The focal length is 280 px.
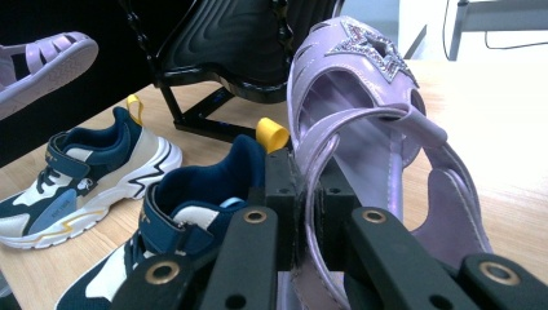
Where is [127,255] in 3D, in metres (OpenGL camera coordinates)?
(-0.112, -0.077, -0.215)

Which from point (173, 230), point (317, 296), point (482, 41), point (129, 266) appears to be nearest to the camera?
point (317, 296)

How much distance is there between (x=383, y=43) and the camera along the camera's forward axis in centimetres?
12.5

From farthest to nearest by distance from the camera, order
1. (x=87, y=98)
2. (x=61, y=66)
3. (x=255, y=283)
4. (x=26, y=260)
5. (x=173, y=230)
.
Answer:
(x=87, y=98) → (x=61, y=66) → (x=26, y=260) → (x=173, y=230) → (x=255, y=283)

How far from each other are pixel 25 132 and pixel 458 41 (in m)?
1.822

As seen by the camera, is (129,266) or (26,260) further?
(26,260)

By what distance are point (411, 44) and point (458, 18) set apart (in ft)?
1.352

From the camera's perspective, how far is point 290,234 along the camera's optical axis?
7.8 cm

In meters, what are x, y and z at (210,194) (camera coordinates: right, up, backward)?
(-0.055, -0.034, -0.246)

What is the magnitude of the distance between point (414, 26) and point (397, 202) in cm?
207.5

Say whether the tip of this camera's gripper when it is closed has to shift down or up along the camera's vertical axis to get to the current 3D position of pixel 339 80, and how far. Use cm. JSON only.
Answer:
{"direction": "up", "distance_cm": 4.0}

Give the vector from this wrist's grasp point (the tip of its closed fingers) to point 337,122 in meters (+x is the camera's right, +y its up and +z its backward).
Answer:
(0.015, 0.020, 0.010)

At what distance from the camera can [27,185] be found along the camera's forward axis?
17.48 inches

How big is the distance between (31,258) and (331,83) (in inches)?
15.22

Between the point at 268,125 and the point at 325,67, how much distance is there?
103mm

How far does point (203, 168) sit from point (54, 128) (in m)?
0.559

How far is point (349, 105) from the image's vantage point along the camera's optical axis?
4.70 inches

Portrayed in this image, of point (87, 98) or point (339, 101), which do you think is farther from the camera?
point (87, 98)

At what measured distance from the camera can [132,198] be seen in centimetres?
35.1

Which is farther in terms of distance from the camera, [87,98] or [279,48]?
[87,98]

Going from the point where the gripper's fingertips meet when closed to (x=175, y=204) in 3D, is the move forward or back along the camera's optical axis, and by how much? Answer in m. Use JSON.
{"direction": "forward", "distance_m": 0.118}

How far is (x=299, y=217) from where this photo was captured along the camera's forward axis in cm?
8.5

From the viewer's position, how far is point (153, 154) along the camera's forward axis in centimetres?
34.9

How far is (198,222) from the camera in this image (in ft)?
0.622

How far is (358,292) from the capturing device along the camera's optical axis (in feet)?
0.218

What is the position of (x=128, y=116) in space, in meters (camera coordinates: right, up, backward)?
(-0.168, 0.045, -0.326)

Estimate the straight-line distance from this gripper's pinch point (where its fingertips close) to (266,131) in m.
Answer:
0.104
